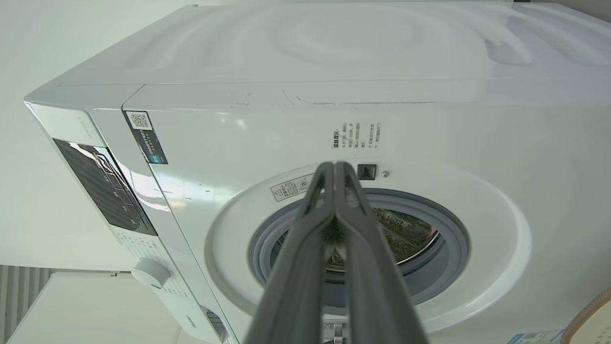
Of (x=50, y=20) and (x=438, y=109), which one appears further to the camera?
(x=50, y=20)

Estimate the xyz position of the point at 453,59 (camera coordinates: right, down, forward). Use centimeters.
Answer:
(18.7, -14.3, 34.9)

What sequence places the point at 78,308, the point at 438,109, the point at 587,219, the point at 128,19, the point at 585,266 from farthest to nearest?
1. the point at 78,308
2. the point at 128,19
3. the point at 585,266
4. the point at 587,219
5. the point at 438,109

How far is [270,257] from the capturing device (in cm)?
47.2

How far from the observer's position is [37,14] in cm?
80.7

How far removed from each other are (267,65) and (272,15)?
0.900 feet

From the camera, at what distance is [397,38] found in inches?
16.72

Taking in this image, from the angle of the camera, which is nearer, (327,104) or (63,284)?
(327,104)

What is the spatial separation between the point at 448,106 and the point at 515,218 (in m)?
0.223

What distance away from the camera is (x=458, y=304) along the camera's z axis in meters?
0.548

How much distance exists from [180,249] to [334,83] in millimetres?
326

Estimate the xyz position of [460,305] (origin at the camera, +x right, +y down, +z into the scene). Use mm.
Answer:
(295, 256, 550)

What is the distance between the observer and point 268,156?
1.045ft

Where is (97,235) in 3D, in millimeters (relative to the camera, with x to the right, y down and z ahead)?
(-944, 285, 1417)

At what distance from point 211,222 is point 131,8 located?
28.31 inches

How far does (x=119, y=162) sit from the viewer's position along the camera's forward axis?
0.349 meters

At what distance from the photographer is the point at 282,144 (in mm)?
307

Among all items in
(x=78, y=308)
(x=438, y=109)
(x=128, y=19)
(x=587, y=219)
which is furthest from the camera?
(x=78, y=308)

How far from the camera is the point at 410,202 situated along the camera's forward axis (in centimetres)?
37.8

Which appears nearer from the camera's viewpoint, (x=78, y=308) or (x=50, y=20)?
(x=50, y=20)

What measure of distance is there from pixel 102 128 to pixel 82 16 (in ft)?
2.406

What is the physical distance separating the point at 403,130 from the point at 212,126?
19.0 centimetres

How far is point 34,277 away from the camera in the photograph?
165.4 centimetres
